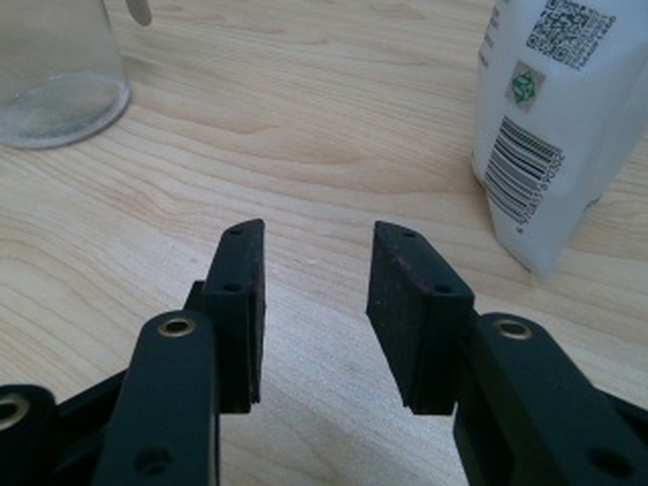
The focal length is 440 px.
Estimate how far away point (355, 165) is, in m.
0.204
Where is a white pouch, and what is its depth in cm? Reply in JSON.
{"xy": [586, 59], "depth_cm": 12.2}
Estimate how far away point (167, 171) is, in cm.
20.5
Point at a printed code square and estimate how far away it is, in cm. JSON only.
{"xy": [572, 27], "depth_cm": 12.4}
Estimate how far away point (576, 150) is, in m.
0.131
